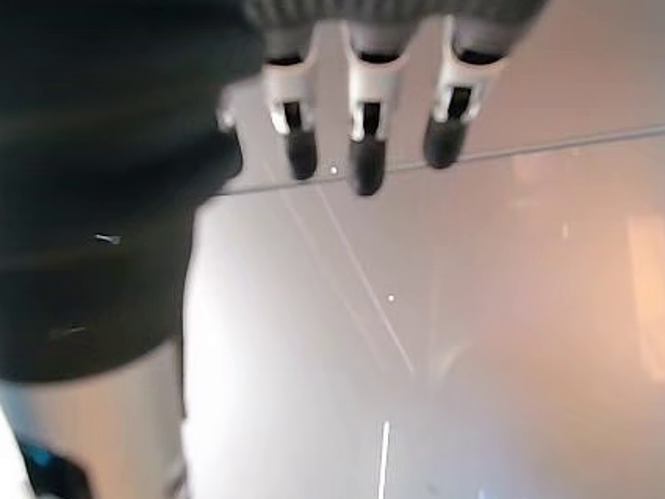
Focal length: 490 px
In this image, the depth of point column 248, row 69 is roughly 6.5 centimeters.
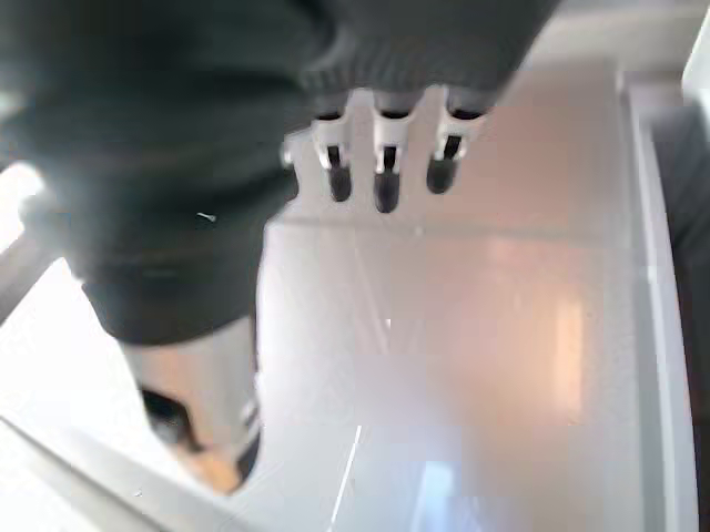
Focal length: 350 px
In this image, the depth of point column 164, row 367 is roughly 6.8 centimeters.
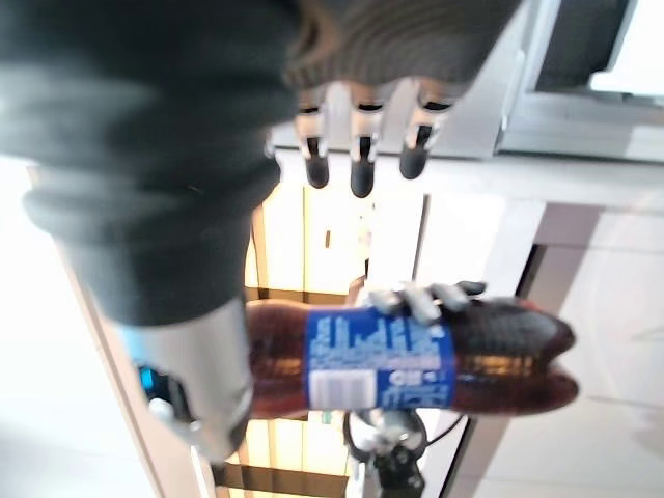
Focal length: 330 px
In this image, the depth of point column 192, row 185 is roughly 5.8 centimeters.
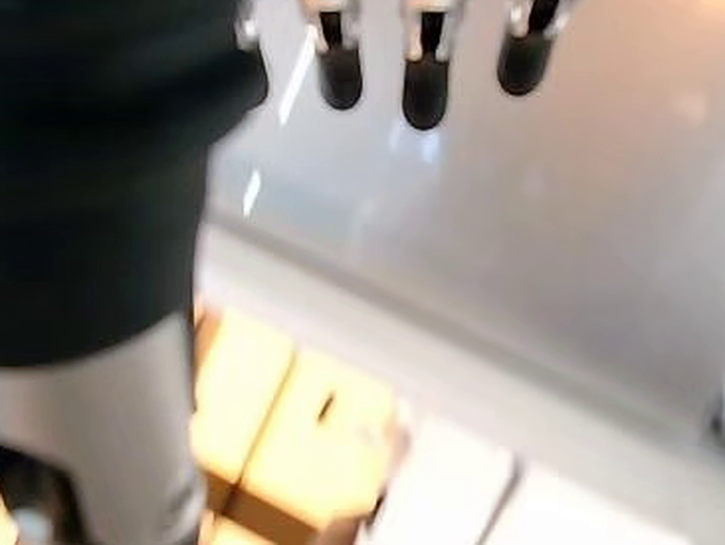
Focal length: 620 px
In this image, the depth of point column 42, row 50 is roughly 5.3 centimeters.
